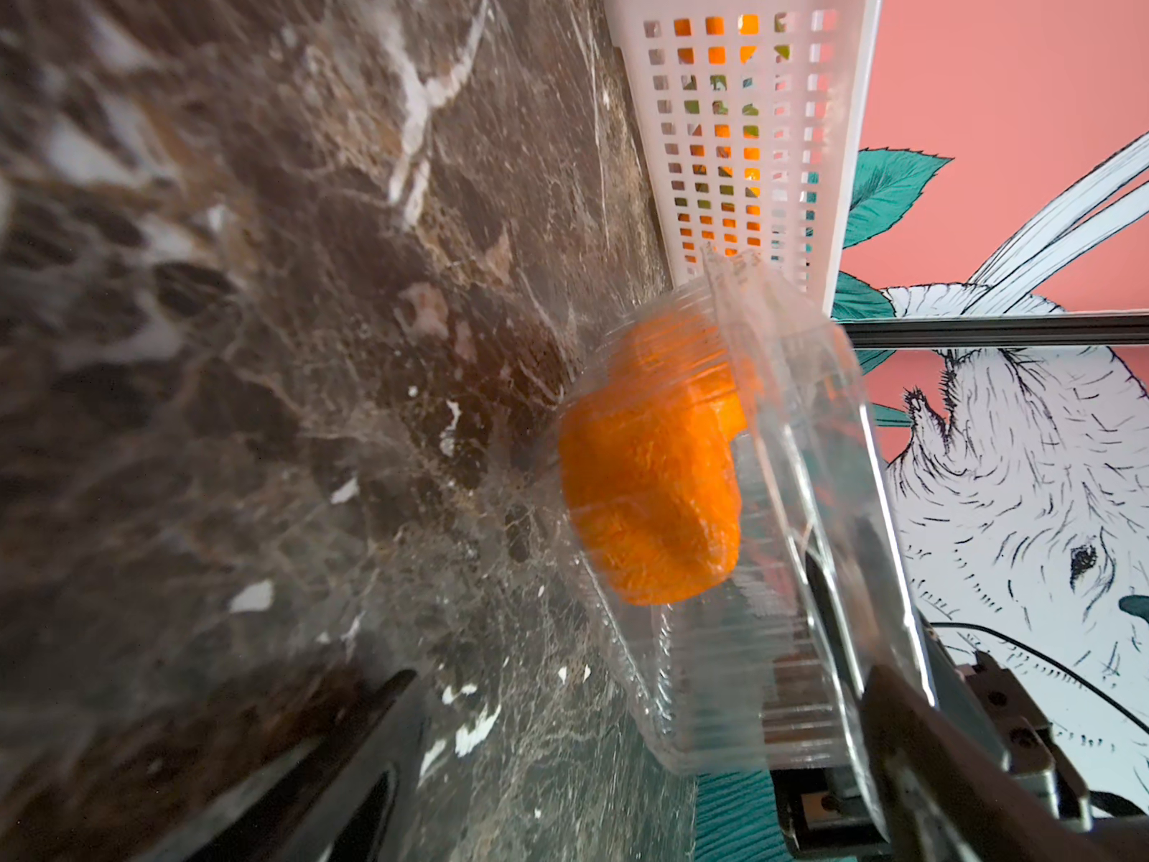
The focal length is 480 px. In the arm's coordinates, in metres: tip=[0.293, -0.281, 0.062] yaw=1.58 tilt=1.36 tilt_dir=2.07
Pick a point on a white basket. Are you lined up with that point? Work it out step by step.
White basket: at (748, 76)
Going straight down, the gripper lands at: (421, 663)
Offset right in the image ~ 0.117 m
Offset up in the image ~ 0.187 m
Image right, in the arm's axes = (cos(yaw), sin(yaw)) = (cos(1.58), sin(1.58)) = (-0.009, 1.000)
Image up, in the arm's axes = (-sin(yaw), cos(yaw)) = (-1.000, -0.009)
Move = offset right * image right + offset up * image up = 0.117 * (-0.009, 1.000) + 0.187 * (-1.000, -0.009) = (-0.188, 0.115) m
New position = tip + move = (0.293, -0.281) + (-0.188, 0.115) = (0.105, -0.166) m
Length of the move = sqrt((-0.188)**2 + 0.115**2) = 0.220 m
Lined up (within 0.02 m)? 0.220 >= 0.02, so no
